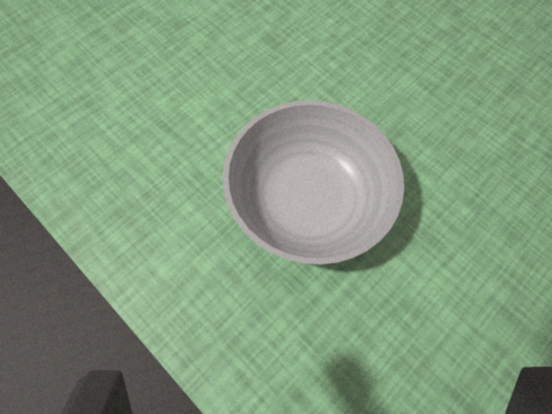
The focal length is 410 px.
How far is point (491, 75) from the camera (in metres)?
0.279

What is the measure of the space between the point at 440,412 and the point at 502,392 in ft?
0.111

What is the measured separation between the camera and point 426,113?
0.265m

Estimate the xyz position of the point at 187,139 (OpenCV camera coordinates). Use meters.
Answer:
(-0.055, -0.042, 0.253)

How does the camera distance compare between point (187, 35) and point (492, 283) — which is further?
point (187, 35)

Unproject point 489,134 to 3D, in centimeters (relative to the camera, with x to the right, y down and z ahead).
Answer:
(13.7, -4.6, 26.1)

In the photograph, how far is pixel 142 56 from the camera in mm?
277

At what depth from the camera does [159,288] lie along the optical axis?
21.8 centimetres

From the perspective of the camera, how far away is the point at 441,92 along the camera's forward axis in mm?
272

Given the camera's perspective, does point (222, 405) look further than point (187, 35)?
No

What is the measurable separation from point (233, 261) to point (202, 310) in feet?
0.101

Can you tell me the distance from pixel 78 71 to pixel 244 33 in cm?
11.5

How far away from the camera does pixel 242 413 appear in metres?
0.197

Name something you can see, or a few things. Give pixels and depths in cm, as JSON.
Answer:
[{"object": "bowl", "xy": [313, 182], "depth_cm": 24.0}]

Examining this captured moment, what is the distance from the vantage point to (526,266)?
22.8 centimetres

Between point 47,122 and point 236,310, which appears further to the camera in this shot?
point 47,122

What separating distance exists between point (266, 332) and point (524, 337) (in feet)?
0.445

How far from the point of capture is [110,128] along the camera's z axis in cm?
25.5
